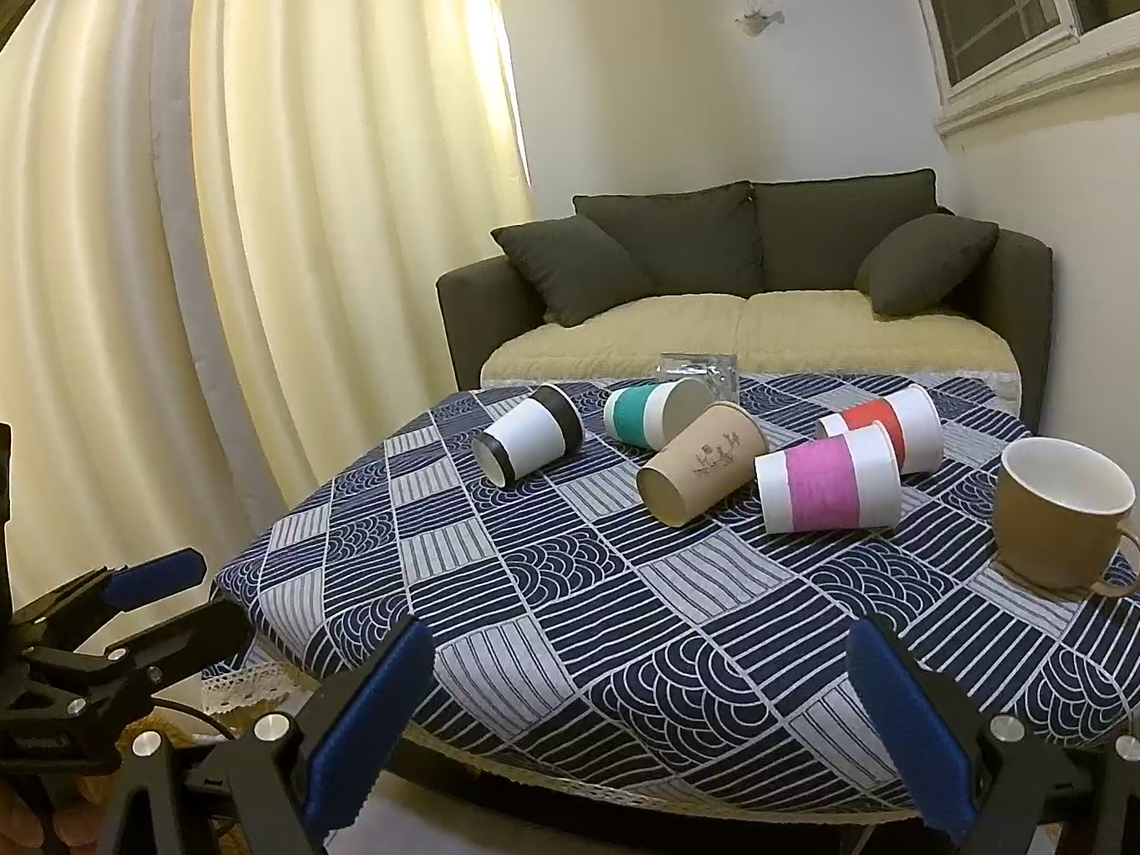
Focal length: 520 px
Query: From this photo, how wide is the brown cup @ (705, 463)? Use a full sentence.
Result: The width across the brown cup @ (705, 463) works out to 5.8 centimetres.
Query: Give me a length estimate for the brown cup @ (705, 463). Use a full sentence.
Result: From one end to the other, the brown cup @ (705, 463) is roughly 10.4 centimetres.
Query: closer to camera: the blue patterned cloth or the brown cup @ (705, 463)? Use a full sentence.
Result: Looking at the blue patterned cloth and the brown cup @ (705, 463), what sits nearer the lens is the blue patterned cloth.
Query: The blue patterned cloth @ (631, 658) from the brown cup @ (705, 463), distance? Use a full sentence.
Result: The straight-line distance between the blue patterned cloth @ (631, 658) and the brown cup @ (705, 463) is 15.5 centimetres.
